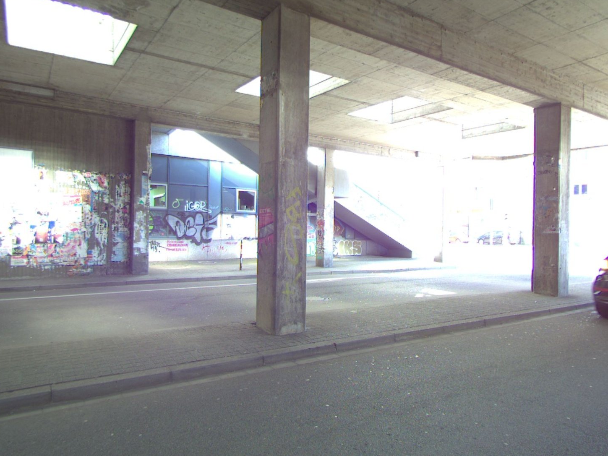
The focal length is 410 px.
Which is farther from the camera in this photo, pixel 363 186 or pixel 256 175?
pixel 363 186

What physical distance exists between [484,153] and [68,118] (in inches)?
684

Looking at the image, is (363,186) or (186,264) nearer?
(186,264)

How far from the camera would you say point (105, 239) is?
11.6 meters

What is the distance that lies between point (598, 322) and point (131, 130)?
11.7 meters

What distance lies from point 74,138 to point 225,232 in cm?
755

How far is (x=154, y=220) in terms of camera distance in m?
15.8

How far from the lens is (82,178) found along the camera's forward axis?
37.0ft

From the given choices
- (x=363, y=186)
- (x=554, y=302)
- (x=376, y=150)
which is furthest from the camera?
(x=363, y=186)

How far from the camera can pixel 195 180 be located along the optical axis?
55.1ft

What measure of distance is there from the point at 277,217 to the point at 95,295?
5.35 meters

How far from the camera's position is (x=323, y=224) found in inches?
630

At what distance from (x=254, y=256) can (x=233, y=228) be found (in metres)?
12.5

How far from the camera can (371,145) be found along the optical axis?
17.5m

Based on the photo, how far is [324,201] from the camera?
16.0 meters

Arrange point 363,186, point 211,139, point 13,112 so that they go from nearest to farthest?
1. point 13,112
2. point 211,139
3. point 363,186

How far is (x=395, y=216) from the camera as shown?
20.8m

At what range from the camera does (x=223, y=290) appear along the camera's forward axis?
371 inches

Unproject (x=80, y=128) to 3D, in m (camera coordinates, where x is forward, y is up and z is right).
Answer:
(11.20, 2.68, -6.29)

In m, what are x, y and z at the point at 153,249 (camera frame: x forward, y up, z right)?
(15.82, -0.80, -5.92)

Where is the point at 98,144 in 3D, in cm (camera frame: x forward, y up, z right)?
(1152, 232, -592)

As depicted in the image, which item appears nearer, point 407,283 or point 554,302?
point 554,302

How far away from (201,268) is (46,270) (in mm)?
4427
